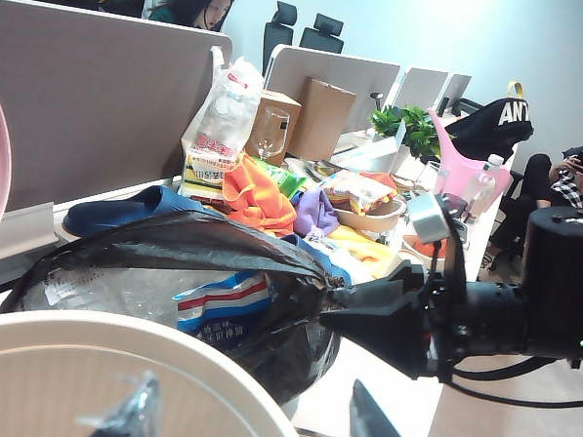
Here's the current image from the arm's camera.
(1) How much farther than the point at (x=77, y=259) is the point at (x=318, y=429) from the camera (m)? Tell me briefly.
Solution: Something like 0.14 metres.
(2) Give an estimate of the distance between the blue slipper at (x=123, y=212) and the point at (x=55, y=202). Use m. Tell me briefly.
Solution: About 0.11 metres apart.
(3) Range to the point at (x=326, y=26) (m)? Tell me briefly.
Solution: The point at (x=326, y=26) sits about 4.67 metres away.
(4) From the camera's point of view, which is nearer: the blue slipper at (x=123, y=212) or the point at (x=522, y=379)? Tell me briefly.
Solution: The blue slipper at (x=123, y=212) is closer to the camera.
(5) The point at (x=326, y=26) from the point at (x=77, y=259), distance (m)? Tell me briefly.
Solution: It comes to 4.75 metres.
